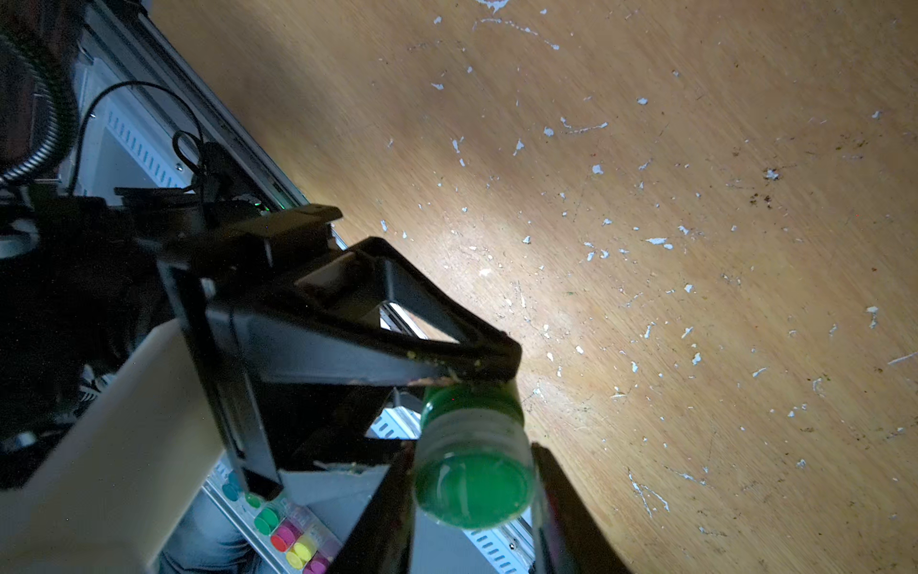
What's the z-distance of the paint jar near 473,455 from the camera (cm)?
7 centimeters
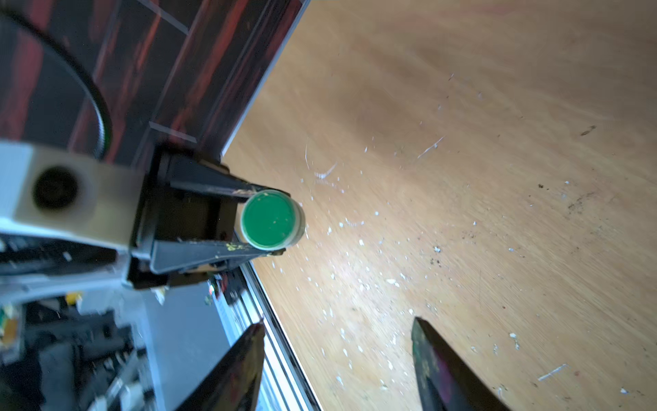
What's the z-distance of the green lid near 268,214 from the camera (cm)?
13 centimeters
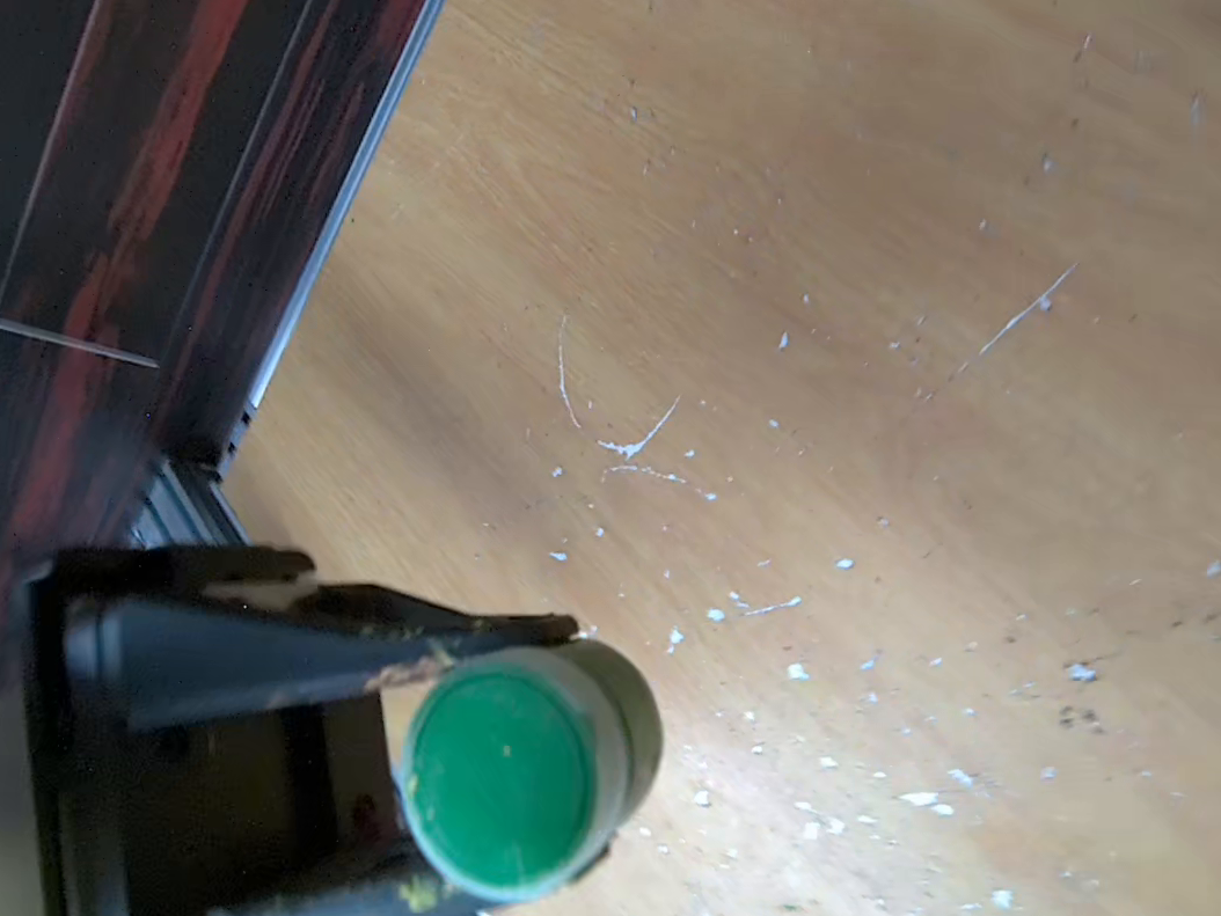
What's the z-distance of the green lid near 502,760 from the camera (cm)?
11 centimeters
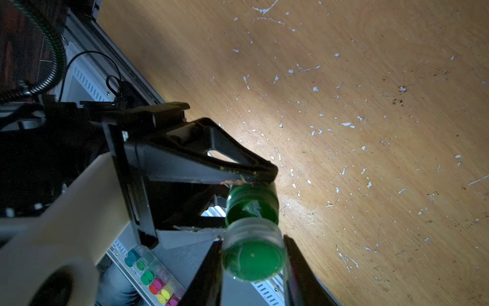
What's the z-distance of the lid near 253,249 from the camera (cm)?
8 centimeters
